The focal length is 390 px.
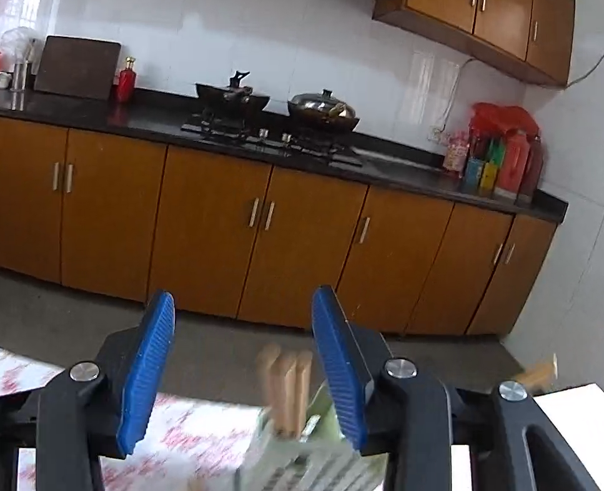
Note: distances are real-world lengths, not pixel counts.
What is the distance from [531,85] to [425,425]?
2.590m

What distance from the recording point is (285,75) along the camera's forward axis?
176.2 centimetres

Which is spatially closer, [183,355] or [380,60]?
[183,355]

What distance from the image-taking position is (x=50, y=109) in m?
1.216

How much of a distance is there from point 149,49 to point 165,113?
14.69 inches

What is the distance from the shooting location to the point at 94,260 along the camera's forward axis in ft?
4.514

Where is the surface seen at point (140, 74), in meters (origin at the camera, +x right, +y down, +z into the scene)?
(-0.772, -0.827, 1.616)

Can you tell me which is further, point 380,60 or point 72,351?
point 380,60

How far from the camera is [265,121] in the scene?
164.3 cm

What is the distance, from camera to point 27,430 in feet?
0.201

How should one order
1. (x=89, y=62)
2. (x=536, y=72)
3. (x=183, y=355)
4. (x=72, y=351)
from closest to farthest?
(x=72, y=351)
(x=183, y=355)
(x=89, y=62)
(x=536, y=72)

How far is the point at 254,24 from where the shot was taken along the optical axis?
1630 millimetres

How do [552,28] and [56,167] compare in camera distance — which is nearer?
[56,167]

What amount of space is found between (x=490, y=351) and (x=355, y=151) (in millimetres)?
1341

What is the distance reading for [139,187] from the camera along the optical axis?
1290 mm

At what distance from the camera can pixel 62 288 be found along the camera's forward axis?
1.458 meters

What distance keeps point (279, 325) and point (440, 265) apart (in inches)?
30.40

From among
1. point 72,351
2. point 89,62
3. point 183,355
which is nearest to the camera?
point 72,351

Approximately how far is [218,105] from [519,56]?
1515 millimetres

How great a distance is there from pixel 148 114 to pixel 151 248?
0.585m

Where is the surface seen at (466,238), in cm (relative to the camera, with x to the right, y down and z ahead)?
(74.9, -1.3, 164.3)

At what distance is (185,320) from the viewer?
157.4cm

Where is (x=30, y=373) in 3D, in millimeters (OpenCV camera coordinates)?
(-307, 163, 352)
